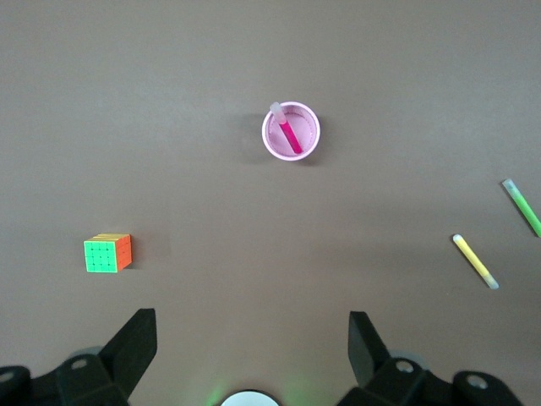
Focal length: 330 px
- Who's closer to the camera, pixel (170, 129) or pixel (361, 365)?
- Pixel (361, 365)
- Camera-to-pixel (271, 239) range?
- 640 millimeters
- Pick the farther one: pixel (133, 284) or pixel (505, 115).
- Pixel (133, 284)
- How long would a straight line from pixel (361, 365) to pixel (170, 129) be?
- 575 millimeters
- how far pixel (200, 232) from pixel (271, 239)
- 141 millimeters
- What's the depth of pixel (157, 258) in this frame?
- 660 millimeters
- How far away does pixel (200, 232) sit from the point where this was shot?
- 646 millimeters
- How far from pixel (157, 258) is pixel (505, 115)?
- 703 millimeters
